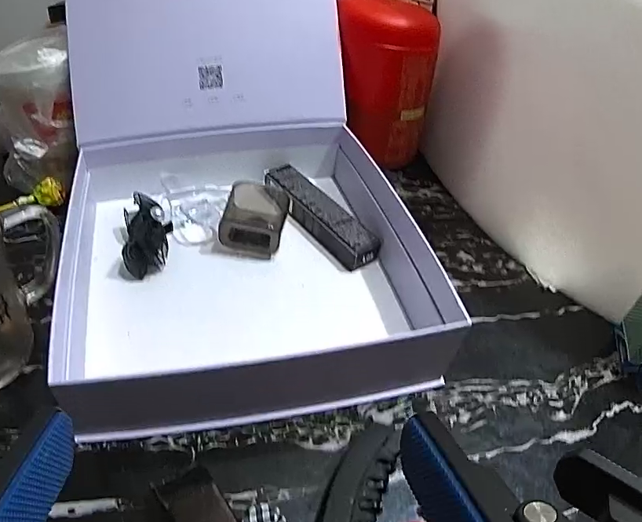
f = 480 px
Of the spot at column 383, row 307 and the spot at column 146, row 504, the one nearer the lens is the spot at column 146, row 504.
Relative to the camera, the spot at column 640, row 286 sits at a depth of 31.4 cm.
A straight line from the spot at column 383, row 307 to the spot at column 103, row 500 would be 21.7 cm long.
The distance from the camera to the spot at column 30, row 482 comes out to 7.5 cm.
A straight line from the spot at column 30, row 482 to the spot at column 179, row 54 would be 34.8 cm long.
The distance from the camera to the spot at column 103, row 500 is 21.1 cm.
